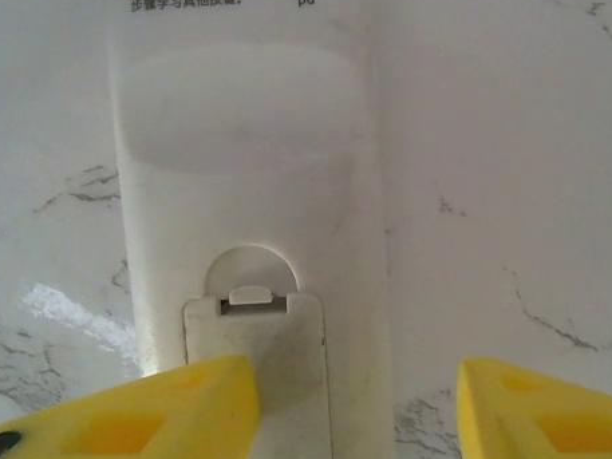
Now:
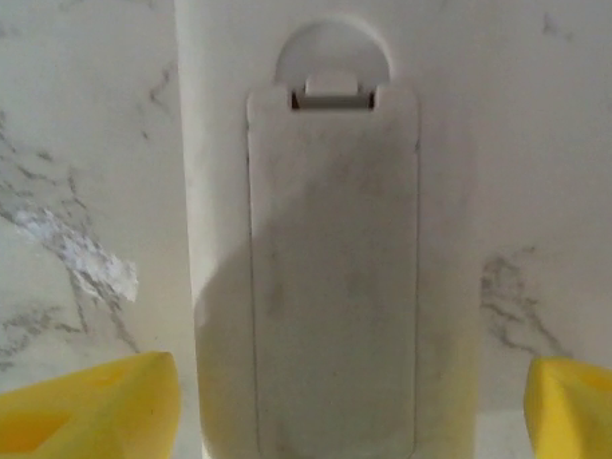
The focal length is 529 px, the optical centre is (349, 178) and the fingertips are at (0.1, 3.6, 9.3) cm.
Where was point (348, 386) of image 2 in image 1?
out of view
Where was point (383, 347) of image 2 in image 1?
out of view
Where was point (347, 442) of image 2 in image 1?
out of view
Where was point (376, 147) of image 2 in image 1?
[290, 344]
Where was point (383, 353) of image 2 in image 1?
out of view
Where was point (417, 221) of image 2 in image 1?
[327, 403]
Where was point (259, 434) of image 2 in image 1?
out of view
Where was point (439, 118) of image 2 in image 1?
[341, 316]
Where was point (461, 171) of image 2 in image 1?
[363, 357]
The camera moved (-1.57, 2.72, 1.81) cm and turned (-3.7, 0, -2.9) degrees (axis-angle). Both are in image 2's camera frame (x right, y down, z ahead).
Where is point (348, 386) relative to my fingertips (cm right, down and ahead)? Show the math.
In image 1: out of view, so can't triangulate
Estimated depth ≈ 8.4 cm
Right of the camera = (x - centre x) * depth / focal length = (348 - 349) * 8.4 / 529 = 0.0 cm
Down from the camera = (y - centre y) * depth / focal length = (386 - 178) * 8.4 / 529 = 3.3 cm
Offset = (right, down, depth) - fingertips = (0.0, 3.3, 8.4) - (0.1, 3.6, 9.3) = (-0.1, -0.3, -0.9) cm
Would closing now pinch that exact spot? yes
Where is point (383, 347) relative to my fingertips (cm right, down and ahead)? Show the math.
In image 1: out of view, so can't triangulate
Estimated depth ≈ 8.3 cm
Right of the camera = (x - centre x) * depth / focal length = (383 - 349) * 8.3 / 529 = 0.5 cm
Down from the camera = (y - centre y) * depth / focal length = (347 - 178) * 8.3 / 529 = 2.7 cm
Offset = (right, down, depth) - fingertips = (0.5, 2.7, 8.3) - (0.1, 3.6, 9.3) = (0.4, -0.9, -1.0) cm
Would closing now pinch that exact spot? maybe
